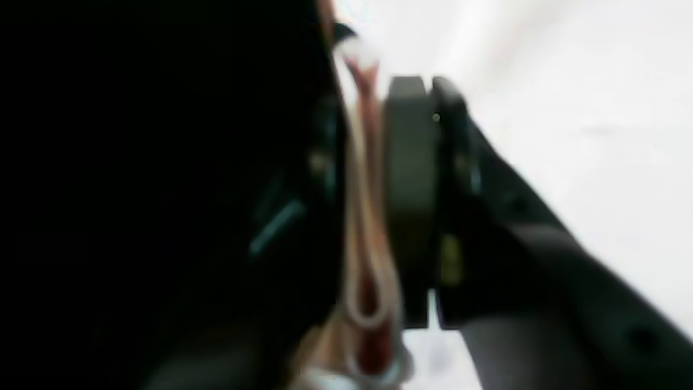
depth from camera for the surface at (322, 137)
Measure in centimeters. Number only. 9.5
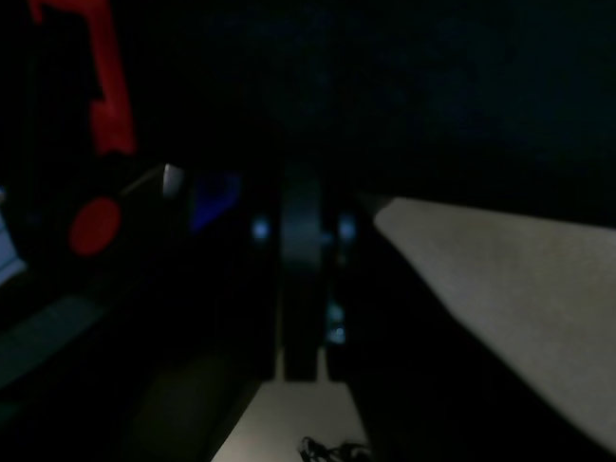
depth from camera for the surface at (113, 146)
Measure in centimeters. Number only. 14.7
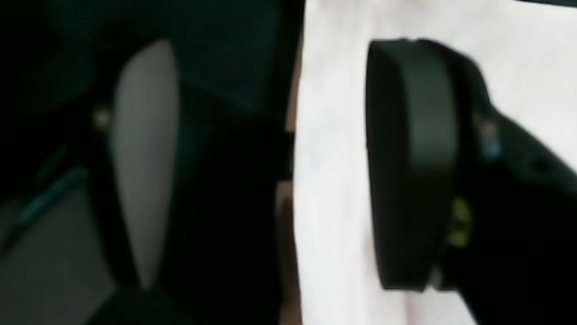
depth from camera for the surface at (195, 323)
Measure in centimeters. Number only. 22.8
